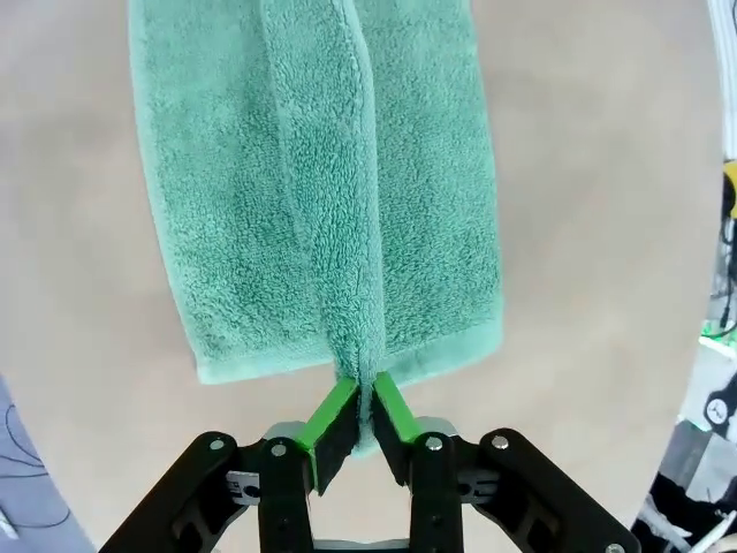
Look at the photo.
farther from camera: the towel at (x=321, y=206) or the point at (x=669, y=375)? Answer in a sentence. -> The point at (x=669, y=375) is the more distant one.
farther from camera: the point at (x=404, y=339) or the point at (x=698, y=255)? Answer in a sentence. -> The point at (x=698, y=255) is the more distant one.
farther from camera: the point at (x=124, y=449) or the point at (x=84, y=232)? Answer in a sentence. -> The point at (x=124, y=449) is the more distant one.
